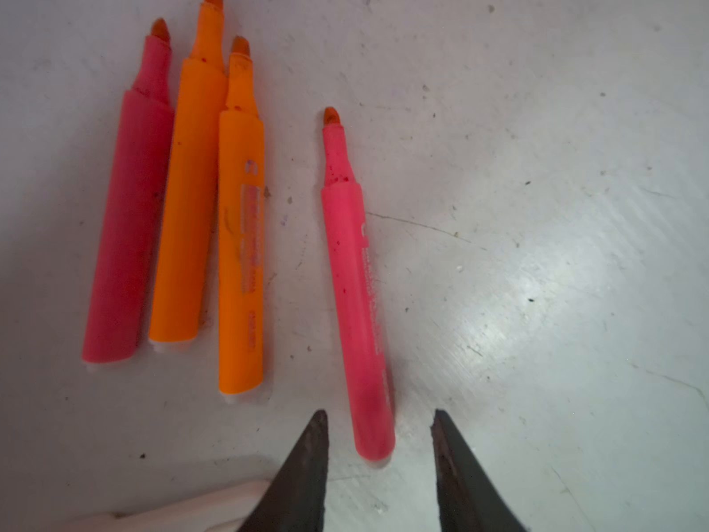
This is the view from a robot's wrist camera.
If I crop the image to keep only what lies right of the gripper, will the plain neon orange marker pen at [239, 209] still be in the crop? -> no
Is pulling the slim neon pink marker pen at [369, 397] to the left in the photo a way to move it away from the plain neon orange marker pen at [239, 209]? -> no
